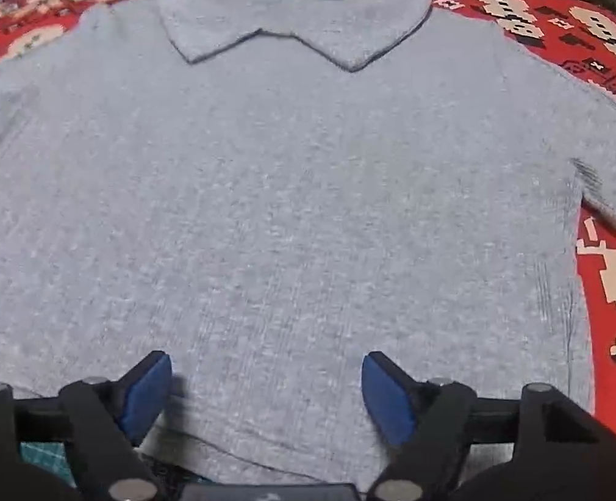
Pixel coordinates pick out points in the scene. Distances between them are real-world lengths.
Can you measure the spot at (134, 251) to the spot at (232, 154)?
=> 7.8 centimeters
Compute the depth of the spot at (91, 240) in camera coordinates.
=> 21.1 centimeters
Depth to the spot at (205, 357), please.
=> 17.4 centimeters
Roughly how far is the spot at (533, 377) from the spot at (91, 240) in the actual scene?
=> 21.6 centimeters
